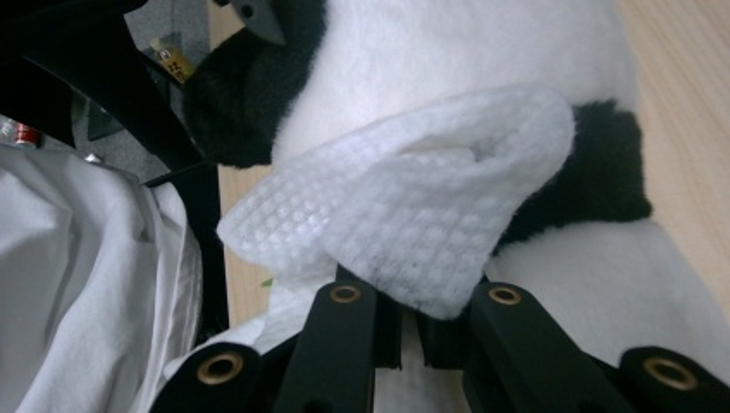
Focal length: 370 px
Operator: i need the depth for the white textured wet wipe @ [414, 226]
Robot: 9.0 centimetres
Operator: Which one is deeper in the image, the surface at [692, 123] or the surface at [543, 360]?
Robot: The surface at [692, 123]
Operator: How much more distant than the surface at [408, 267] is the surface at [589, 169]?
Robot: 10.3 centimetres
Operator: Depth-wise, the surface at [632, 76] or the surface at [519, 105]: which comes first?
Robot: The surface at [519, 105]
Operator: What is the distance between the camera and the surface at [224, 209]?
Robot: 24.7 centimetres
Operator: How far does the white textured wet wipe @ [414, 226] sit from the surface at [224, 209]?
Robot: 18.8 centimetres
